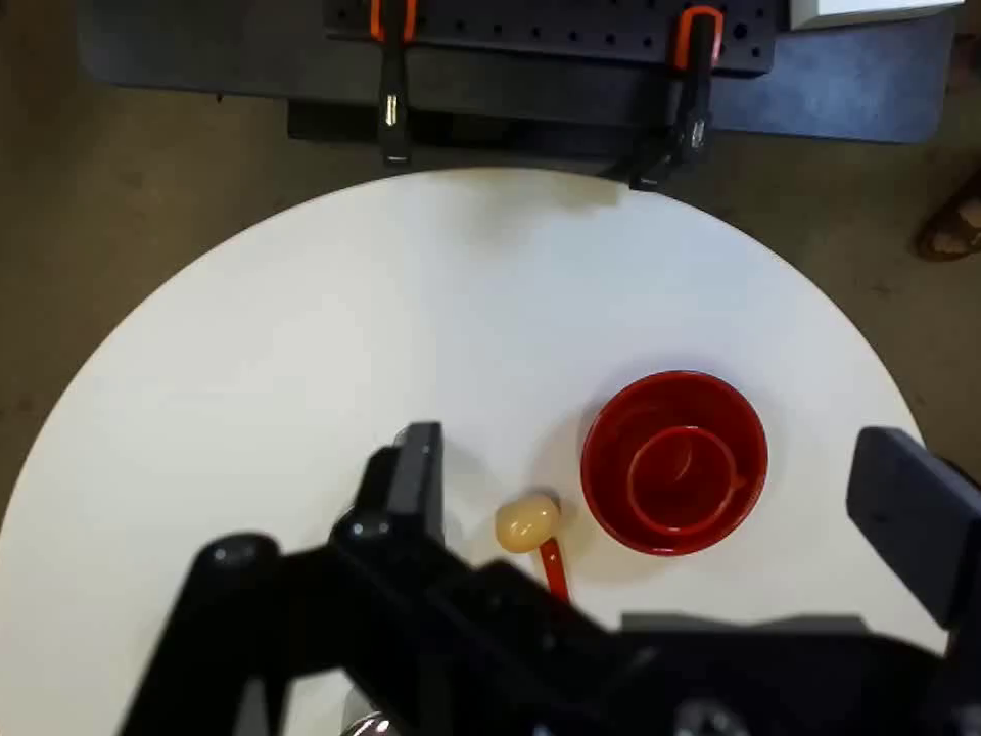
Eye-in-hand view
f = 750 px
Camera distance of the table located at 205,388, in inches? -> 25.4
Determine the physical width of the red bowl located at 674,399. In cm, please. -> 15.0
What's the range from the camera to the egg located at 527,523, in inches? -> 25.5
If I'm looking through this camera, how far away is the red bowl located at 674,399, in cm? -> 63.8
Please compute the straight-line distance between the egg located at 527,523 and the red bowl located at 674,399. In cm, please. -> 16.5
